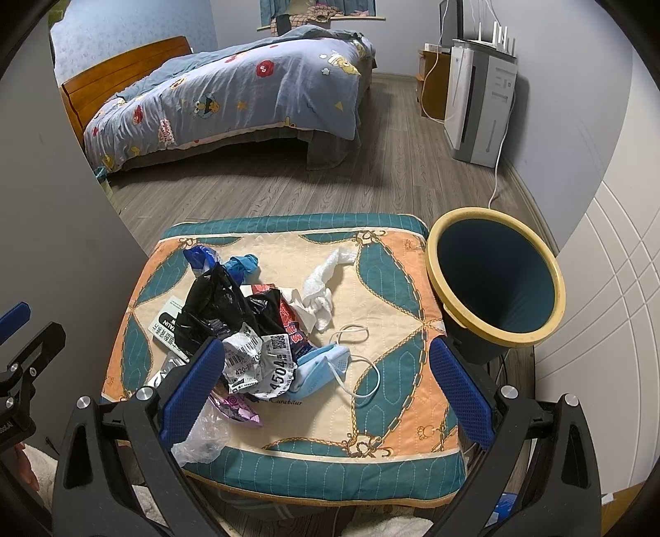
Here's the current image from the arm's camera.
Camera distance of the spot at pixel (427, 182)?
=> 89.8 centimetres.
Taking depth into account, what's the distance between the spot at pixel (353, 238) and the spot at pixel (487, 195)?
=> 79.8 centimetres.
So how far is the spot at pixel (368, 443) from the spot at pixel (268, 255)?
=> 30.5 centimetres.
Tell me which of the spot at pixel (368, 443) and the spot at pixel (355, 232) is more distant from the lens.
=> The spot at pixel (355, 232).
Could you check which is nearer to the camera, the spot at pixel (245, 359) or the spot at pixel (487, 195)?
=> The spot at pixel (245, 359).
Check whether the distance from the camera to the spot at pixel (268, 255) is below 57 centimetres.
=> Yes.
